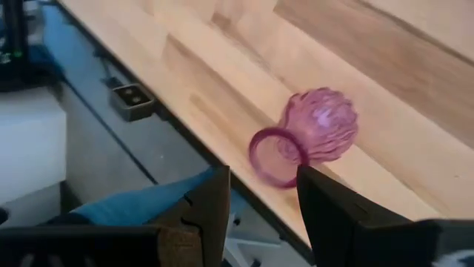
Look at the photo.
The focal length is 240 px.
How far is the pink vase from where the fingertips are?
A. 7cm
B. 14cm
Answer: A.
